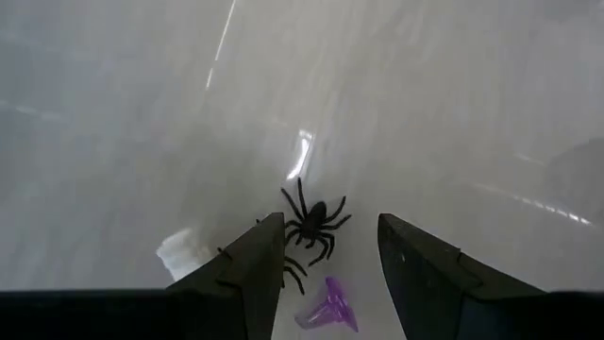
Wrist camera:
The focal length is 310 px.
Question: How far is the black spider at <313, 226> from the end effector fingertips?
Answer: 0.8 inches

